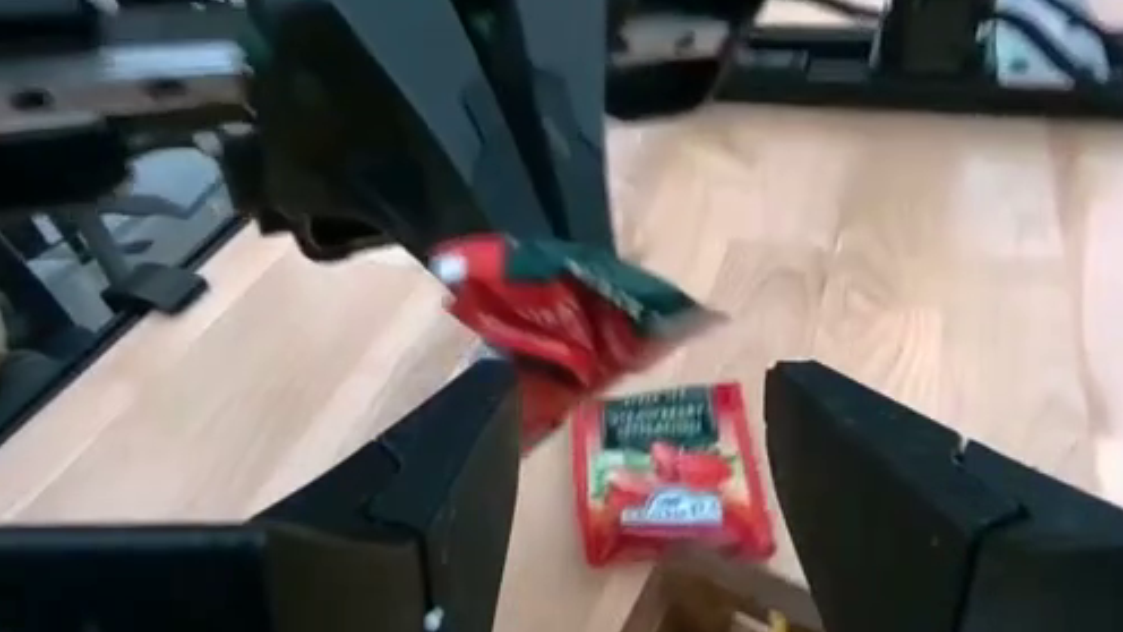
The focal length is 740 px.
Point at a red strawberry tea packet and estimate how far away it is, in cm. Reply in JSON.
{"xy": [666, 465], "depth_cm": 25.5}
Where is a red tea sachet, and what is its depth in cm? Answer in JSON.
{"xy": [564, 306], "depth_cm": 11.4}
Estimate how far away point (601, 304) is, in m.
0.114
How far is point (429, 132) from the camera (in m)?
0.121
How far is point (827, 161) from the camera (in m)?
0.389
